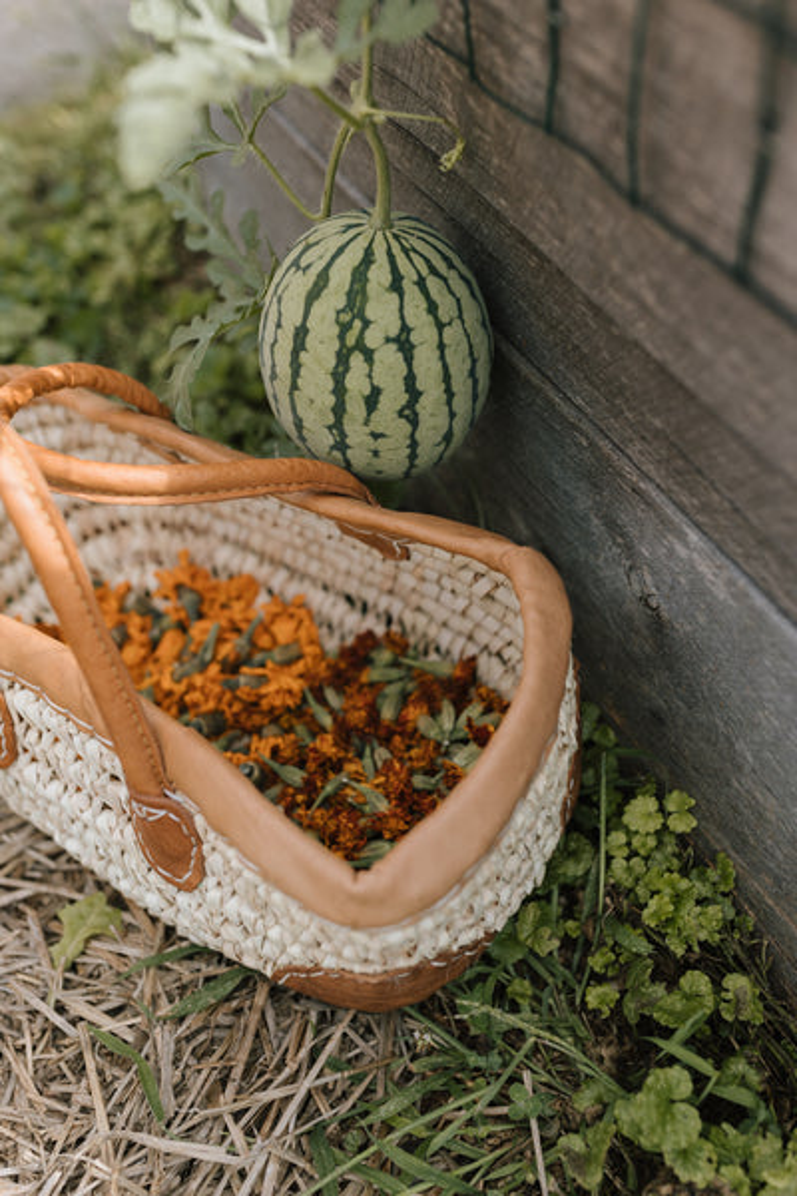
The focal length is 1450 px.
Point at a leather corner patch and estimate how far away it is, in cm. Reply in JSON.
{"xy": [168, 840], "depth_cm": 84.1}
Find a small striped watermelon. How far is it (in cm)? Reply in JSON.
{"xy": [375, 345], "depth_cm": 84.4}
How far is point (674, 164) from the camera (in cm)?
70.4
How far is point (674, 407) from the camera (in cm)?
79.5
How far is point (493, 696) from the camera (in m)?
0.96
